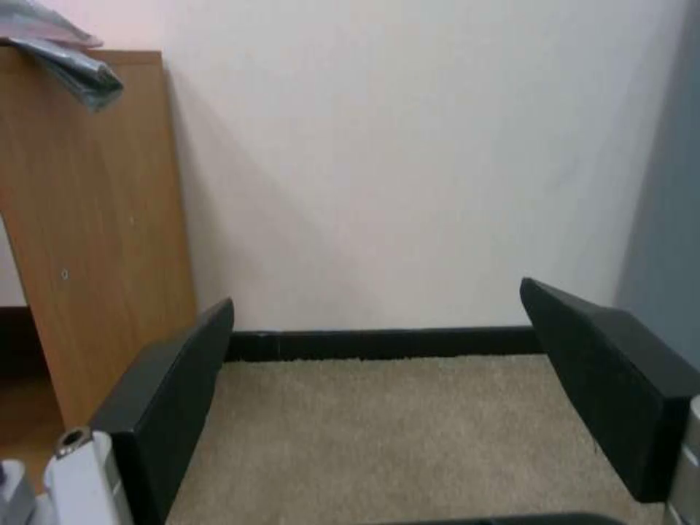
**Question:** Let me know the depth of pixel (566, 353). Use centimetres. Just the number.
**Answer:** 10.0

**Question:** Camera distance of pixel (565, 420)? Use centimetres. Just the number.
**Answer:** 61.6

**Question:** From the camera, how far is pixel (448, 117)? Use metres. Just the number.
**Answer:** 0.599

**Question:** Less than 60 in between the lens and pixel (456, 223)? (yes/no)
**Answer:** Yes

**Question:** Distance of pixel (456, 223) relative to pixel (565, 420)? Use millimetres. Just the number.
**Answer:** 319

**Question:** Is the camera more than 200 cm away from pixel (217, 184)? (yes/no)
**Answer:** No

